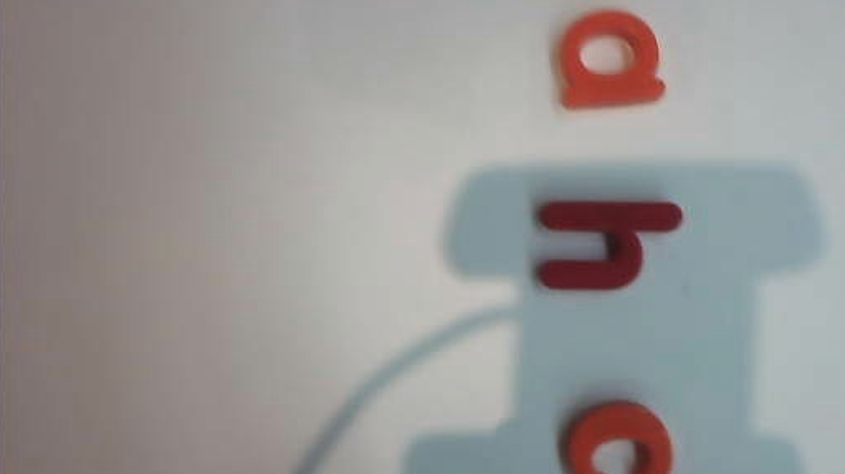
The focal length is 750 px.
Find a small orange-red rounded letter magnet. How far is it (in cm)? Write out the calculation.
Location: (634, 86)
Opposite edges: (560, 61), (659, 54)
Apparent size = √((659 − 560)² + (61 − 54)²) = 99 px
Real size ≈ 2.3 cm
Distance = focal length × real size / apparent size = 750 × 2.3 / 99 = 17.4 cm
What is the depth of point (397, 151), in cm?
17.6
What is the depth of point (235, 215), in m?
0.177
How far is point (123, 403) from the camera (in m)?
0.179
